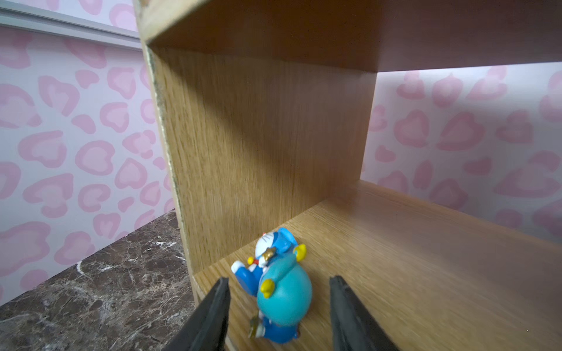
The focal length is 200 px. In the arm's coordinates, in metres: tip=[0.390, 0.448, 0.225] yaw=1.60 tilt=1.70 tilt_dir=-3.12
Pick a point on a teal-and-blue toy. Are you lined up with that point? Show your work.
Teal-and-blue toy: at (284, 297)
Where the gripper would land if lowered straight down: (280, 300)
Gap right in the picture ≈ 0.002 m
Gap up in the picture ≈ 0.001 m
Picture right, in the arm's axes = (cos(yaw), sin(yaw)) = (cos(1.60), sin(1.60)) = (-0.029, 1.000)
Picture up, in the arm's axes = (-sin(yaw), cos(yaw)) = (-1.000, -0.029)
Move = gap right · picture right + gap up · picture up = 0.002 · (-0.029, 1.000) + 0.001 · (-1.000, -0.029) = (-0.001, 0.002) m
Goal = tip + move = (0.390, 0.448) + (-0.001, 0.002) = (0.389, 0.450) m
Length of the move = √((-0.001)² + 0.002²) = 0.002 m
Lined up (within 0.02 m)? 0.002 < 0.02, so yes
